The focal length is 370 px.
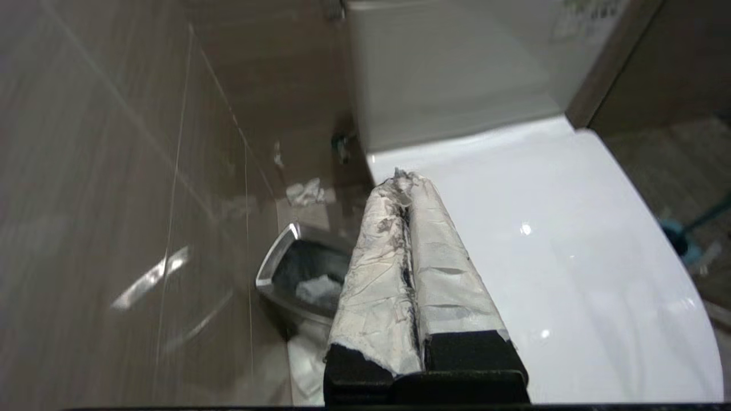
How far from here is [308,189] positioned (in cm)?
125.2

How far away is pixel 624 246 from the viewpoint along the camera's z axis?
578 mm

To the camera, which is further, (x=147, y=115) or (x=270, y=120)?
(x=270, y=120)

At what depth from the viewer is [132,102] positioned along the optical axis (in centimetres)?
44.7

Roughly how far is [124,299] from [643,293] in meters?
0.66

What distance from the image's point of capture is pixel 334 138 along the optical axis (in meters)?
1.09

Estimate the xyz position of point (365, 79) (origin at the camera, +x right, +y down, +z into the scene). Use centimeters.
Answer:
(0.0, -20.7, 58.5)

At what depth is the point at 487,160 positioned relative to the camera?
68.2cm

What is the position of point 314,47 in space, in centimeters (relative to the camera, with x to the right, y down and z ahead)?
(-11.4, -36.4, 82.9)

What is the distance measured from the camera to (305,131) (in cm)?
104.2

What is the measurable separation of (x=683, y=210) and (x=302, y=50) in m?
1.15

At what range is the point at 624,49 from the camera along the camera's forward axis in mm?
953

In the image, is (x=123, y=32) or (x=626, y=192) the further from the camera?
(x=626, y=192)

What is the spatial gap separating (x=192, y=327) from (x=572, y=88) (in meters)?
0.77

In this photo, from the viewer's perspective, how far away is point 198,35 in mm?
739

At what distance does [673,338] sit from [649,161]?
0.90m

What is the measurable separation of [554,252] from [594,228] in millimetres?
85

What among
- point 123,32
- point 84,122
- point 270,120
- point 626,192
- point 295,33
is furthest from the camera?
point 270,120

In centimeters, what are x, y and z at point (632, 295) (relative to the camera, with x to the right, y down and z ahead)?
(38.5, 12.1, 53.6)

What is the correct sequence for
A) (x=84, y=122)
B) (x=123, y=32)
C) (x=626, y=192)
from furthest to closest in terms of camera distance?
(x=626, y=192) → (x=123, y=32) → (x=84, y=122)

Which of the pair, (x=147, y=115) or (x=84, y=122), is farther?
(x=147, y=115)

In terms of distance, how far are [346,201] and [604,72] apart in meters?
0.84

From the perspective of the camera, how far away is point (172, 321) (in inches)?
18.01
